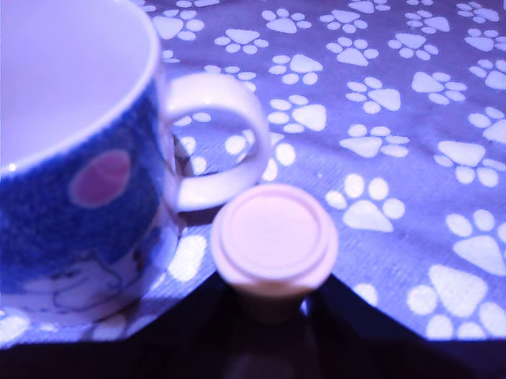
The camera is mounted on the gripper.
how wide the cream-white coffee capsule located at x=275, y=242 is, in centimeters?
approximately 3.3 centimeters
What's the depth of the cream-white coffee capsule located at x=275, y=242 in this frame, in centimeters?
approximately 8.9 centimeters
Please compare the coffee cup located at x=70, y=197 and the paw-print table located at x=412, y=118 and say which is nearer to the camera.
the coffee cup
